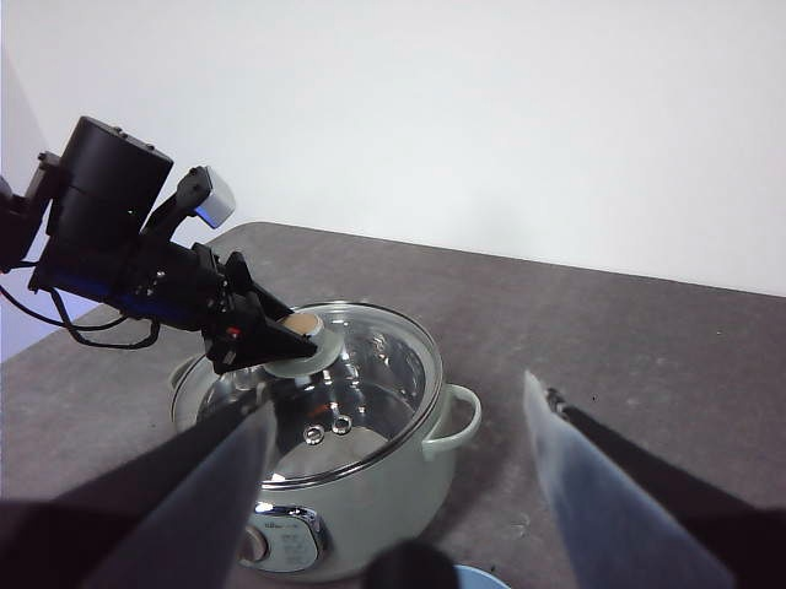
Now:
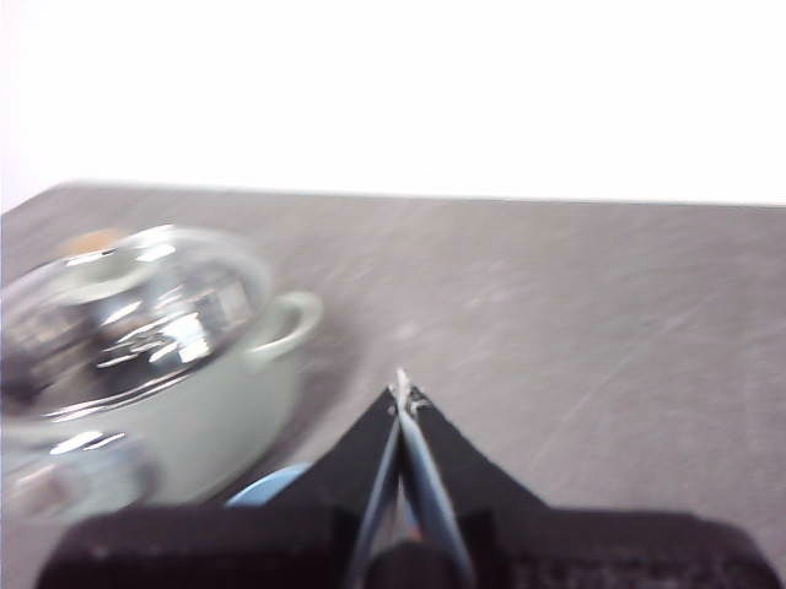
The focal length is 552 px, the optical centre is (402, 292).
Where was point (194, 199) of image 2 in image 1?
[361, 248]
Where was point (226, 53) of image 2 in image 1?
[408, 121]
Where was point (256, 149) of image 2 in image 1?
[422, 207]
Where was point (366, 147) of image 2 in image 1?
[530, 215]
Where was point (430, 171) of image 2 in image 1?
[594, 244]
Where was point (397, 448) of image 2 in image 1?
on the gripper
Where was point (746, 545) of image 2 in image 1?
on the gripper
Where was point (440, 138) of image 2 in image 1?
[609, 213]
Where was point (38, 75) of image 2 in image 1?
[243, 128]
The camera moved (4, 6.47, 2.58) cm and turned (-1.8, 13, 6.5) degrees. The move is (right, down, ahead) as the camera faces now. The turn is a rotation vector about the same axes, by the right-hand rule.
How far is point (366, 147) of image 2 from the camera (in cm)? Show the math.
Match in image 1: (530, 215)
Lens distortion: small
Without the rotation = (530, 215) rotated by (1.8, -13, -6.5) degrees = (393, 193)
Disparity in y = 193 - 147 = 46 px
Pixels from centre = 193 - 292 = -99 px
Depth = (focal length * move down - pixels from centre * move ahead) / disparity = (552 * 6.47 - (-99) * 2.58) / 46 = (3571.44 - (-255.42)) / 46 = 3826.86 / 46 = 83.2 cm
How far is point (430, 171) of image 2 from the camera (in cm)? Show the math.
Match in image 1: (594, 244)
Lens distortion: small
Without the rotation = (594, 244) rotated by (1.8, -13, -6.5) degrees = (455, 216)
Disparity in y = 216 - 171 = 45 px
Pixels from centre = 216 - 292 = -76 px
Depth = (focal length * move down - pixels from centre * move ahead) / disparity = (552 * 6.47 - (-76) * 2.58) / 45 = (3571.44 - (-196.08)) / 45 = 3767.52 / 45 = 83.7 cm
